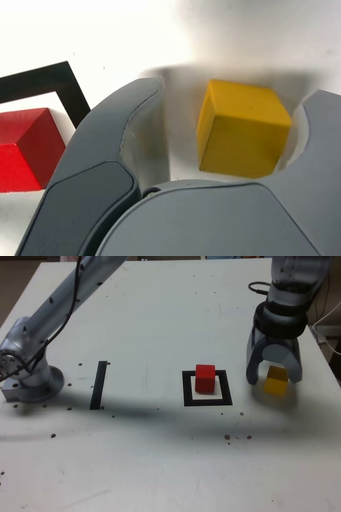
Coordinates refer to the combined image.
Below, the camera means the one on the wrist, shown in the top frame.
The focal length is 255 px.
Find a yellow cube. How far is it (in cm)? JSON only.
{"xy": [242, 132], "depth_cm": 12.2}
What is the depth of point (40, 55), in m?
0.16
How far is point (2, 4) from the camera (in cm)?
14.4
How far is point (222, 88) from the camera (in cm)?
14.7
